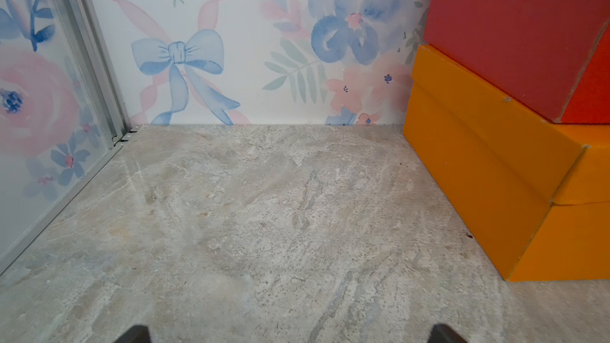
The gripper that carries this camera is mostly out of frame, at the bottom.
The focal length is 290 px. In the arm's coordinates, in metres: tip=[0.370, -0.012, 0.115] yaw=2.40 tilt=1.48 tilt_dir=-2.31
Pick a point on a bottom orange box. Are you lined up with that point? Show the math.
Bottom orange box: at (575, 202)
Where the gripper would land if lowered vertically: below the picture
Gap right in the picture ~ 0.180 m
Gap up in the picture ~ 0.094 m
Picture right, in the arm's axes = (cos(yaw), sin(yaw)) = (cos(2.40), sin(2.40)) = (-0.737, 0.675)
Picture up, in the arm's axes = (-sin(yaw), cos(yaw)) = (-0.675, -0.737)
Move = gap right * picture right + gap up * picture up = 0.180 * (-0.737, 0.675) + 0.094 * (-0.675, -0.737) = (-0.196, 0.052) m
Goal = tip + move = (0.370, -0.012) + (-0.196, 0.052) = (0.174, 0.040) m
Distance to move = sqrt((-0.196)**2 + 0.052**2) = 0.203 m
Lined up (within 0.02 m)? 0.203 >= 0.02, so no
